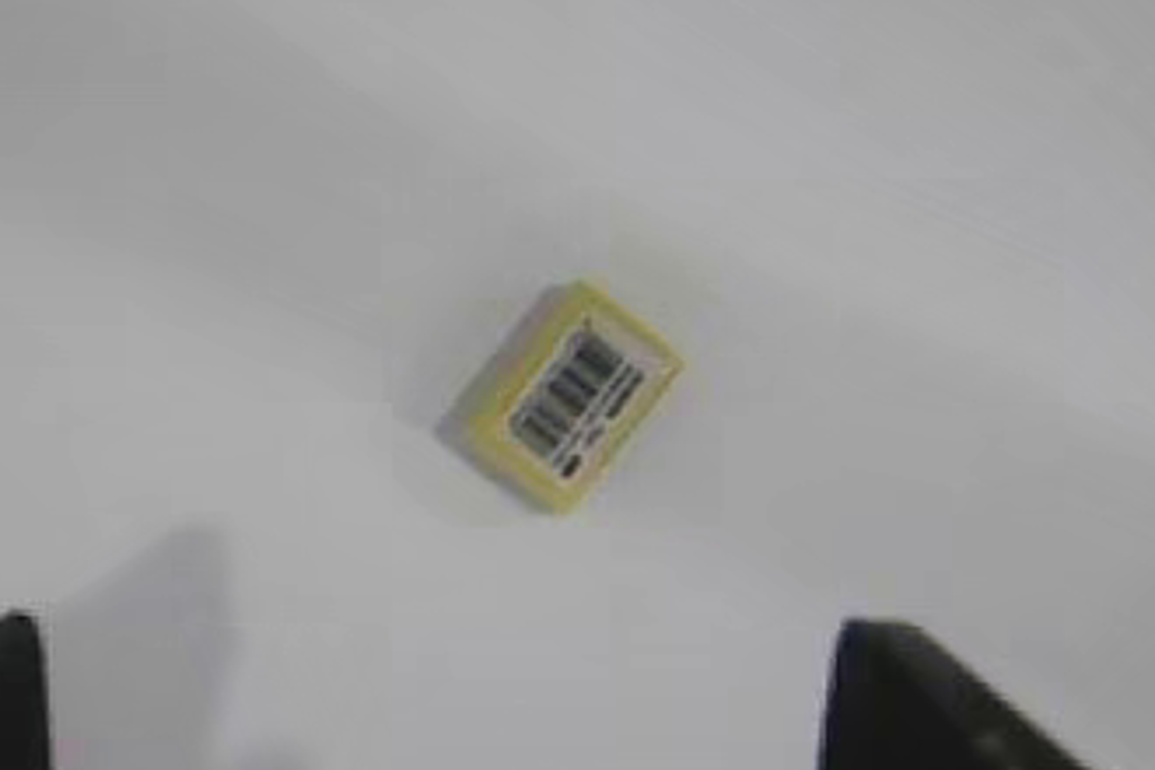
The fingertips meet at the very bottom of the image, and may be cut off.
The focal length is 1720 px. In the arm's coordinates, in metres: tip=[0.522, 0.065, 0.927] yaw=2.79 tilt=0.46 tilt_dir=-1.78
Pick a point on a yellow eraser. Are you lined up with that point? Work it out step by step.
Yellow eraser: at (582, 372)
Going straight down, the gripper lands at: (479, 573)
Error right in the picture ≈ 0.016 m
Error up in the picture ≈ 0.031 m
Picture right, in the arm's axes = (cos(yaw), sin(yaw)) = (cos(2.79), sin(2.79)) = (-0.939, 0.344)
Picture up, in the arm's axes = (-sin(yaw), cos(yaw)) = (-0.344, -0.939)
Move = error right · picture right + error up · picture up = 0.016 · (-0.939, 0.344) + 0.031 · (-0.344, -0.939) = (-0.026, -0.024) m
New position = tip + move = (0.522, 0.065) + (-0.026, -0.024) = (0.496, 0.041) m
Length of the move = √((-0.026)² + (-0.024)²) = 0.035 m
Lined up (within 0.02 m)? 0.035 ≥ 0.02, so no
